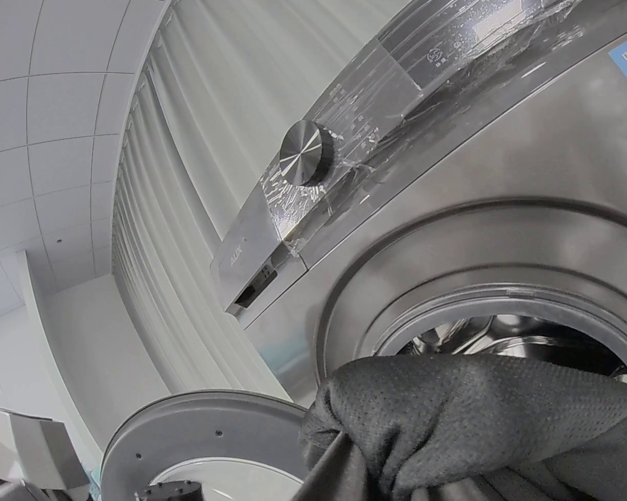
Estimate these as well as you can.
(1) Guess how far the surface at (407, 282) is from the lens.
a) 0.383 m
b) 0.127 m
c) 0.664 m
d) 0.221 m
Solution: d
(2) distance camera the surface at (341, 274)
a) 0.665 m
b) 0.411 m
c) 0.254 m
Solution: c
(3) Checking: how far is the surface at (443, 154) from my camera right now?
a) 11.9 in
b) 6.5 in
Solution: b
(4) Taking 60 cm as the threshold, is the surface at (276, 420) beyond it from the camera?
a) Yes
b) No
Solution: b
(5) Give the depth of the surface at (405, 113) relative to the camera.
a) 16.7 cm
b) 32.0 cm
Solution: a
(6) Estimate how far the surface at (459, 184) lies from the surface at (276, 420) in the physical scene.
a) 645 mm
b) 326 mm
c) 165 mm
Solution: b
